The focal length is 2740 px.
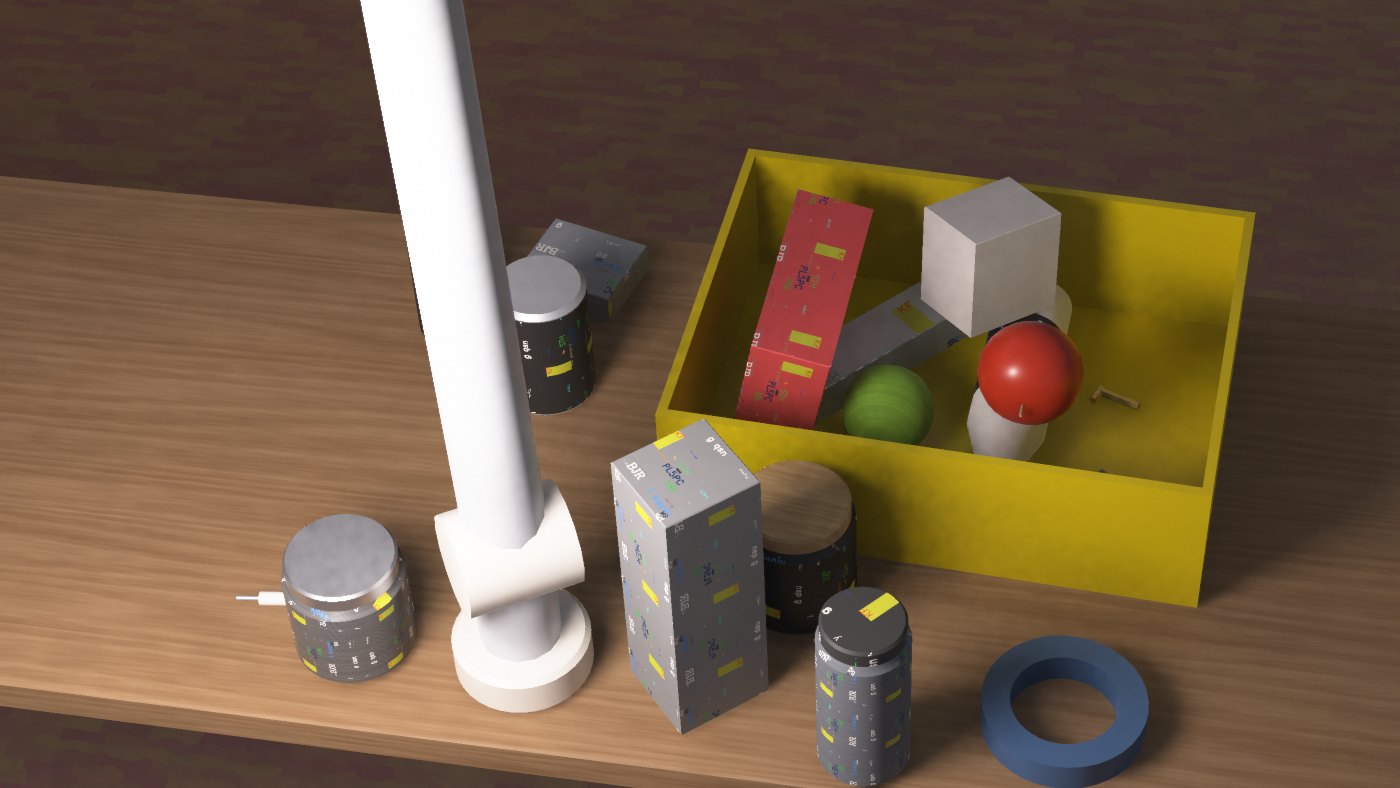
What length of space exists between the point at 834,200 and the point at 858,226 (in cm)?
3.0

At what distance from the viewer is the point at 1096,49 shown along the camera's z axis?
3.756m

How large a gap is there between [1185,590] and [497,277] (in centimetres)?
58.2

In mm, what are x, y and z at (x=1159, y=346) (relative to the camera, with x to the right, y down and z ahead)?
(364, -38, 2170)

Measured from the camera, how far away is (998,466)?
193.1 cm

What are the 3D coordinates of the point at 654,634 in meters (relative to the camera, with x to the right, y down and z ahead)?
(-0.031, 0.165, 1.883)

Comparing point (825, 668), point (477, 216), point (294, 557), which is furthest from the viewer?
point (294, 557)

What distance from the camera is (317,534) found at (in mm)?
1946

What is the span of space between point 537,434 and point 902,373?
292 mm

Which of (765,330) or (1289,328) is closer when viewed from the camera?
(765,330)

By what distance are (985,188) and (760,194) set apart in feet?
0.653

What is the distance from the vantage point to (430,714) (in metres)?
1.948

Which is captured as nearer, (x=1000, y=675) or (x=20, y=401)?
(x=1000, y=675)

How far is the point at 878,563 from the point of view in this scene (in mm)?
2029

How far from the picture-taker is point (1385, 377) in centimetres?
214.0

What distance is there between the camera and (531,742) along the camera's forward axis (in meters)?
1.927

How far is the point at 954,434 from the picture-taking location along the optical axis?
83.20 inches
